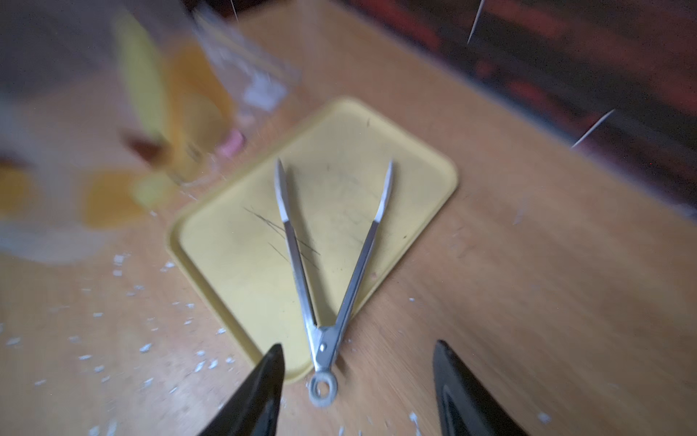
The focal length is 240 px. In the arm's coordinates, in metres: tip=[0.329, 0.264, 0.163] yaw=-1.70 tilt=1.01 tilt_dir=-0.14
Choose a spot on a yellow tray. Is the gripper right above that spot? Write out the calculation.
Yellow tray: pixel (226, 241)
Where the gripper would land: (350, 367)
Gap right in the picture ≈ -0.143 m
Gap up in the picture ≈ 0.114 m
Picture right, in the arm's axes = (cos(yaw), sin(yaw)) = (cos(-1.70), sin(-1.70)) = (-0.129, -0.992)
Picture up, in the arm's axes = (-sin(yaw), cos(yaw)) = (0.992, -0.129)
Move = gap right · picture right + gap up · picture up = -0.143 · (-0.129, -0.992) + 0.114 · (0.992, -0.129) = (0.132, 0.127) m
Target = tip + move = (0.329, 0.264) + (0.132, 0.127) = (0.461, 0.391) m
Length of the move = √(0.132² + 0.127²) = 0.183 m
Lined up (within 0.02 m)? 0.183 ≥ 0.02, so no
